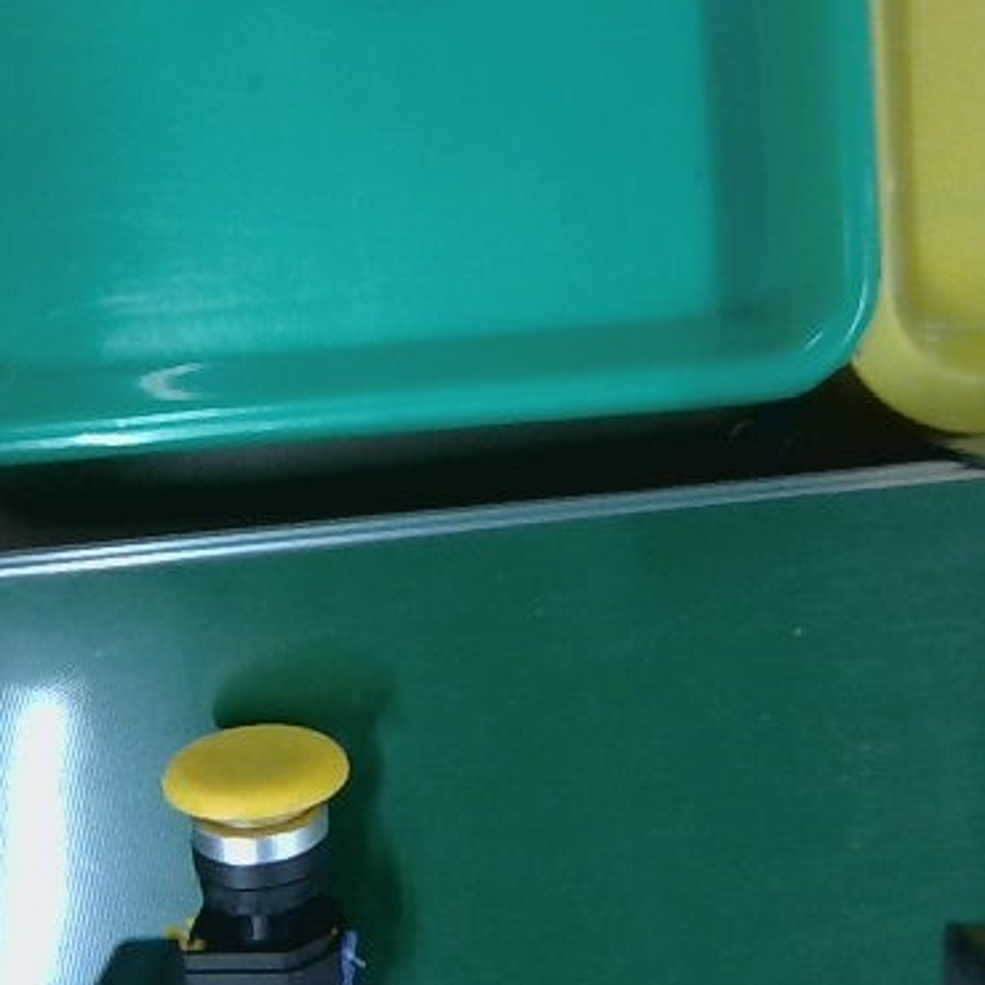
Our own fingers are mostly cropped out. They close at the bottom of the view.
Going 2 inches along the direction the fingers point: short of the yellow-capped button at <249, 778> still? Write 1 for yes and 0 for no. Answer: 1
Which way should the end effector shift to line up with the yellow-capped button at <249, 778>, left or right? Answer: Left
